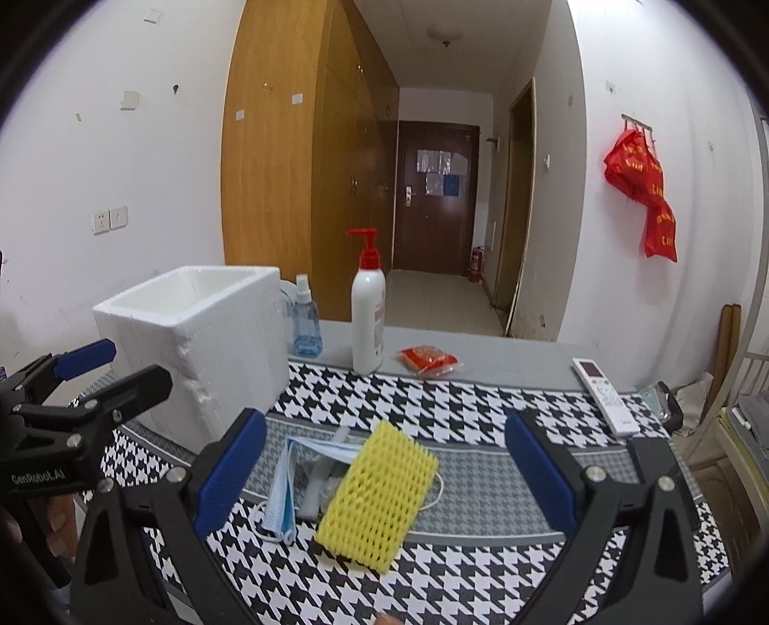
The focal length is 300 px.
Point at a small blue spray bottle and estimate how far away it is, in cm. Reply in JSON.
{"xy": [308, 343], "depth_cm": 45.3}
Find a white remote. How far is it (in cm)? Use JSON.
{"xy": [613, 406], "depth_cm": 31.1}
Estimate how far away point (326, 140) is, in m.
1.344
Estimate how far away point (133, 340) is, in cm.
19.7
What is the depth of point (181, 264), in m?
1.201
